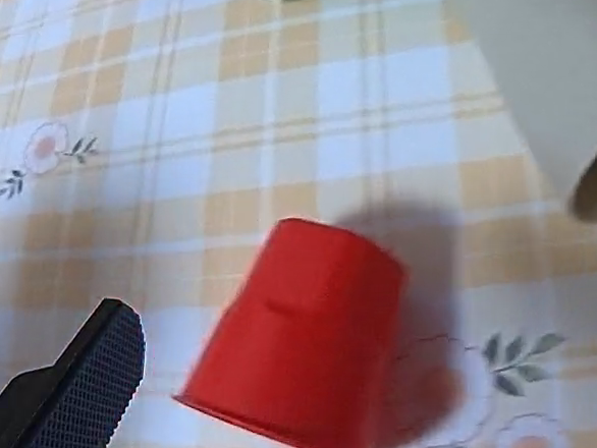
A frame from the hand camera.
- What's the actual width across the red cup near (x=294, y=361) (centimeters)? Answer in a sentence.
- The red cup near (x=294, y=361) is roughly 5.1cm across.
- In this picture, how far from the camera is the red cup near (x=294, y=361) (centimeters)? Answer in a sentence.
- The red cup near (x=294, y=361) sits 16.3cm from the camera.
